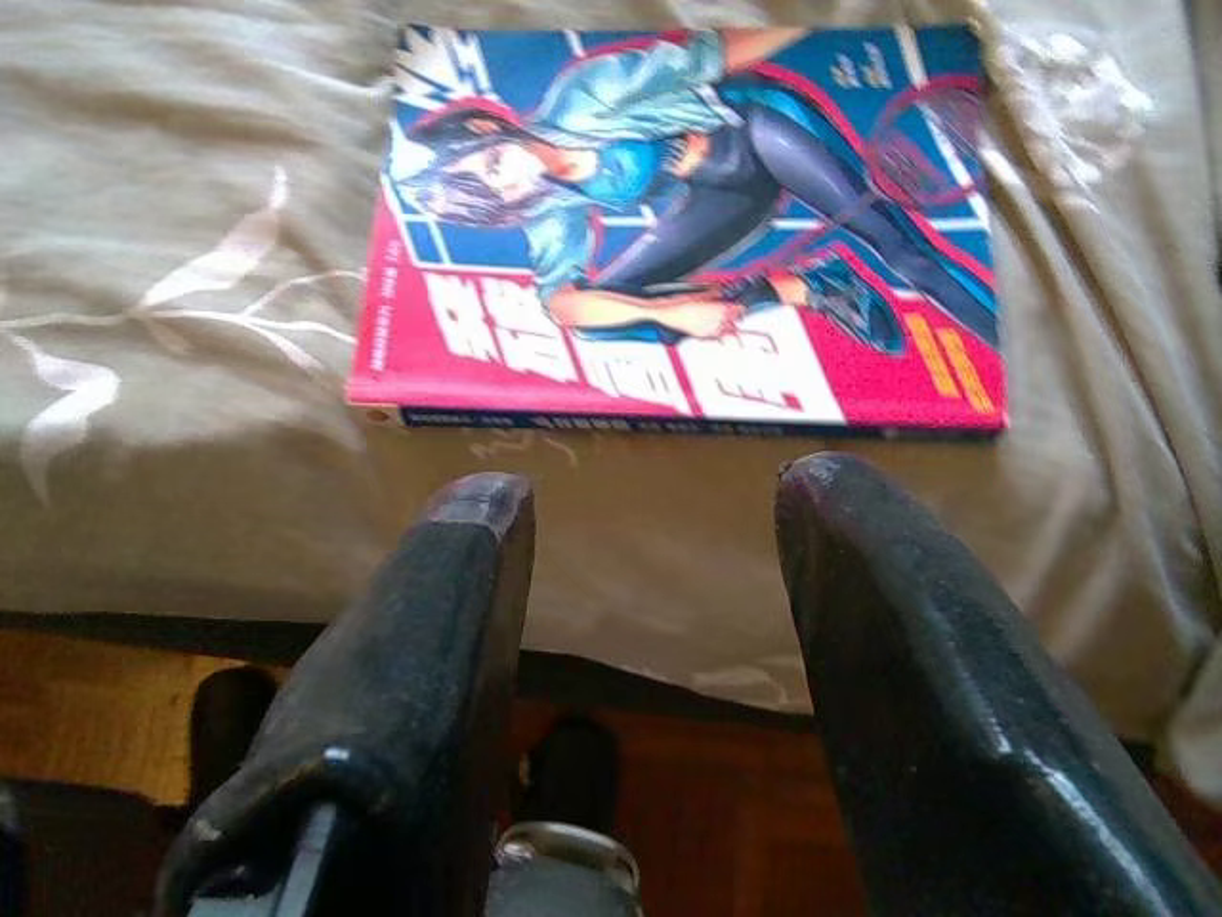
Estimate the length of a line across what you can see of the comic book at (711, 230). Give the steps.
True size ≈ 20.0 cm
Opposite edges: (373, 230), (988, 230)
Apparent size = 988 - 373 = 615 px
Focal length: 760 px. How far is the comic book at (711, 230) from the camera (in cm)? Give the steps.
Depth = focal length · true size / apparent size = 760 · 20.0 / 615 = 24.7 cm
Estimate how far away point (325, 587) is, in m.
0.289
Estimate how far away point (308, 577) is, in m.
0.288
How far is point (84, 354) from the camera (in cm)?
25.3
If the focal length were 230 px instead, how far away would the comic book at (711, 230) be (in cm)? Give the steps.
Depth = focal length · true size / apparent size = 230 · 20.0 / 615 = 7.5 cm
